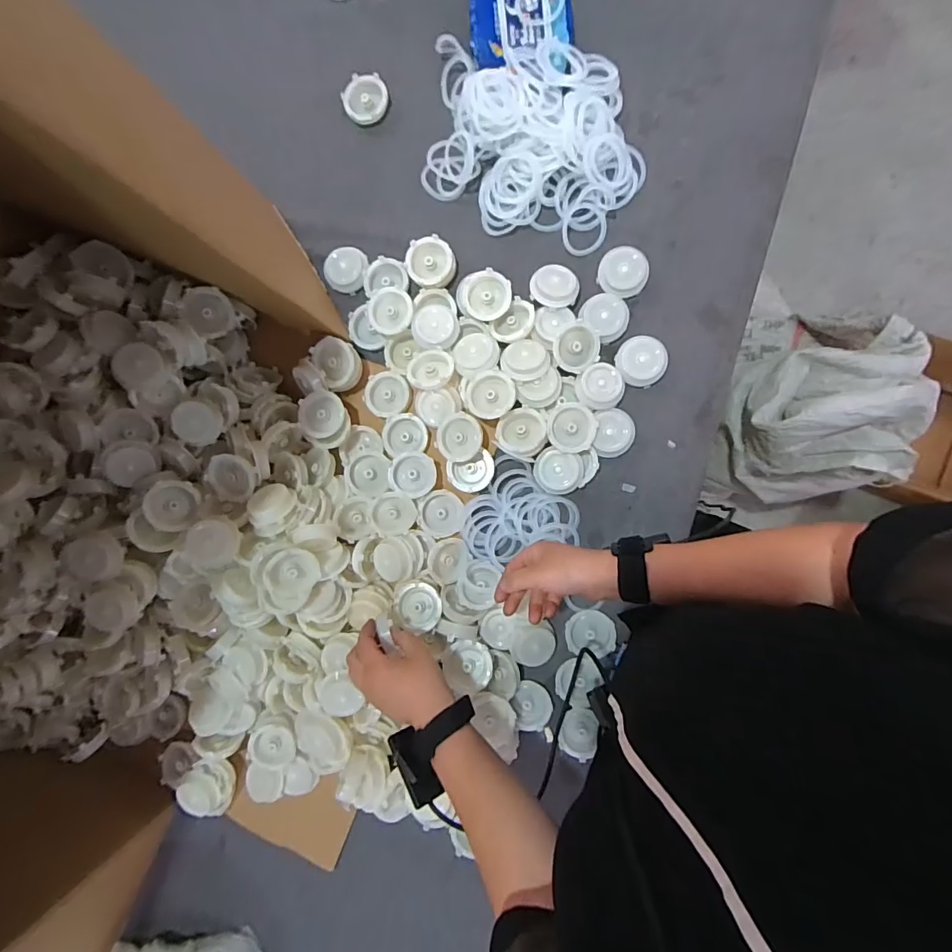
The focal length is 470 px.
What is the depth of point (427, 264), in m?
0.58
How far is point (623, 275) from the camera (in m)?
0.55
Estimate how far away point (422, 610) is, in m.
0.57
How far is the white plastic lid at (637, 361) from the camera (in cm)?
55.4
